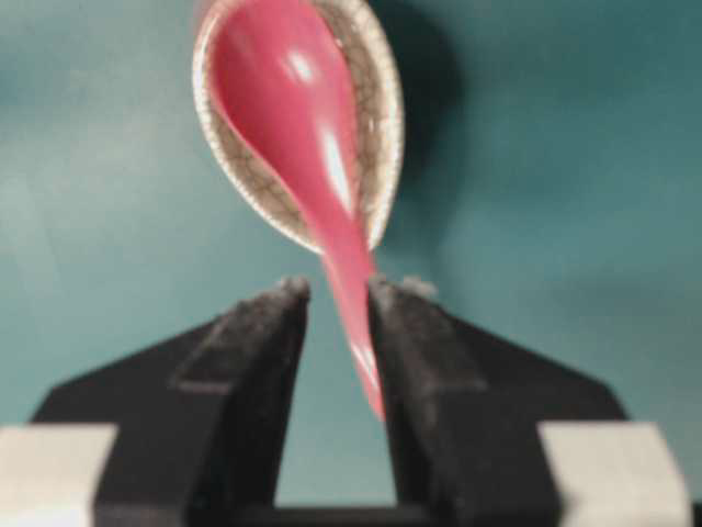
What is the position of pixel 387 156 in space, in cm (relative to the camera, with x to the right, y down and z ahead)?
(1.2, -3.4, 20.7)

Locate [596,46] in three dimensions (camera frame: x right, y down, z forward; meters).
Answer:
(0.073, -0.066, 0.208)

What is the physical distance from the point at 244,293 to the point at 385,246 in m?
0.053

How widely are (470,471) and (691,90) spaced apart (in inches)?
6.80

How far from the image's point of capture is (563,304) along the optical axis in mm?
223

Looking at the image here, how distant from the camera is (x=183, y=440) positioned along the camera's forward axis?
0.252 feet

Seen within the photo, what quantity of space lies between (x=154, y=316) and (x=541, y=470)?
8.07 inches

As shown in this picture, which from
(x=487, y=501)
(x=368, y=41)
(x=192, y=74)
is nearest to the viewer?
(x=487, y=501)

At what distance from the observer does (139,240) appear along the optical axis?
0.254 meters

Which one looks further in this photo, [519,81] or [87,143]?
[87,143]

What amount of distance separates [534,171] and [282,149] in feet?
0.253

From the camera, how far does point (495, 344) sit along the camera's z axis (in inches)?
4.24

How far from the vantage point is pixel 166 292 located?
25.5 centimetres

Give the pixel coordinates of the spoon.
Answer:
[293,122]

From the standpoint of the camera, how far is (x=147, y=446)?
76mm

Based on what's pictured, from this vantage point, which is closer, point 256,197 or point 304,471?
point 256,197

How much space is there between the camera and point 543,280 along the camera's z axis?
223 millimetres

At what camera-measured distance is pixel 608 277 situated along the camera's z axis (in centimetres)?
21.9
